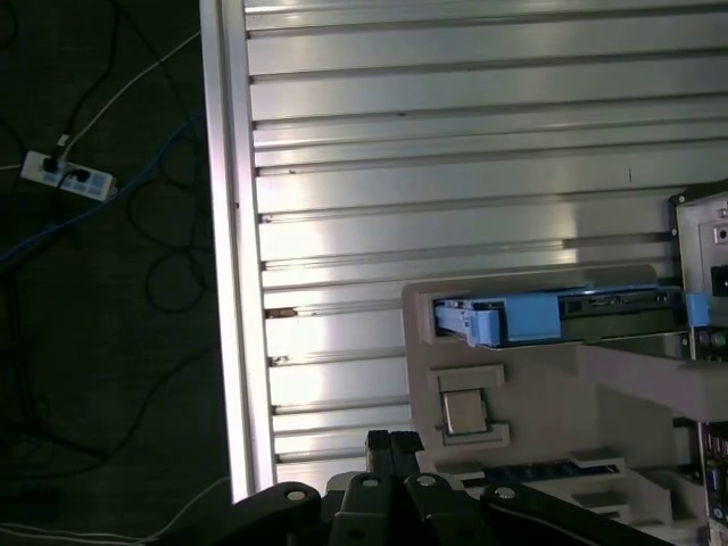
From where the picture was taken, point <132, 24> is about 48.6 inches away.
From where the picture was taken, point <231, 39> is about 15.1 inches away.
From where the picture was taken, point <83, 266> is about 46.9 inches away.
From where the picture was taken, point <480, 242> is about 15.1 inches away.
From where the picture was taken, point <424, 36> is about 15.4 inches away.
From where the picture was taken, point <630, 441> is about 14.6 inches away.
